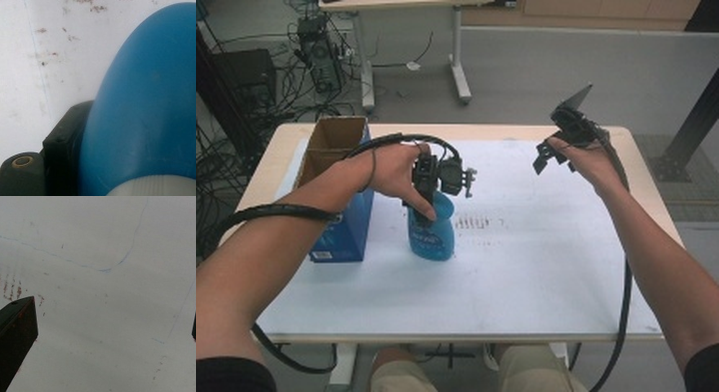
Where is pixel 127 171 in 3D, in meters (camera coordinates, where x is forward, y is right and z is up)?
(0.066, 0.009, -0.022)

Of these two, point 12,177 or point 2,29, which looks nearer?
point 12,177

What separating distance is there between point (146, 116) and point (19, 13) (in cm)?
19.6

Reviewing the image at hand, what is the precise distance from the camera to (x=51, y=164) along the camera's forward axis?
3.15 inches

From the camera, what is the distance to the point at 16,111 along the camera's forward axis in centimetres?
26.6

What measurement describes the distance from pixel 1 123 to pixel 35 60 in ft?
0.30

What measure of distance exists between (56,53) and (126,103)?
17.0 cm

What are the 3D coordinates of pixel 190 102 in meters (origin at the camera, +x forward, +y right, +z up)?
(0.065, 0.028, -0.001)

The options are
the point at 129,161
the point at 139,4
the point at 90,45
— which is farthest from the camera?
the point at 90,45

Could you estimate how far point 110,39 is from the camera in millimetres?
208

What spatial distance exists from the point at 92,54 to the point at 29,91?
0.270 ft

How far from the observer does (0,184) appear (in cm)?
6.7

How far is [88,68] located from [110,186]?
16.5cm

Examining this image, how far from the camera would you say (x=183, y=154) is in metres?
0.06

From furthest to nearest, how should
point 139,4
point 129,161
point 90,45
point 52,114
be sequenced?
1. point 52,114
2. point 90,45
3. point 139,4
4. point 129,161

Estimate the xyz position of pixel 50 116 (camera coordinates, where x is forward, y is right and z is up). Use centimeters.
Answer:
(25.6, -5.0, -2.0)

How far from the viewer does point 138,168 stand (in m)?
0.07

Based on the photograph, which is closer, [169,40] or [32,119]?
[169,40]

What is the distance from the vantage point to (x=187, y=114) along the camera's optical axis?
0.07 m

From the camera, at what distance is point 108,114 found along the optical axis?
0.07 metres

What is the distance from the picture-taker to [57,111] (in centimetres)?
25.1

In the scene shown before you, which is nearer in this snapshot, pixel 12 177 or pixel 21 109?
pixel 12 177

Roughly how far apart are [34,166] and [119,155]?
1.04 inches
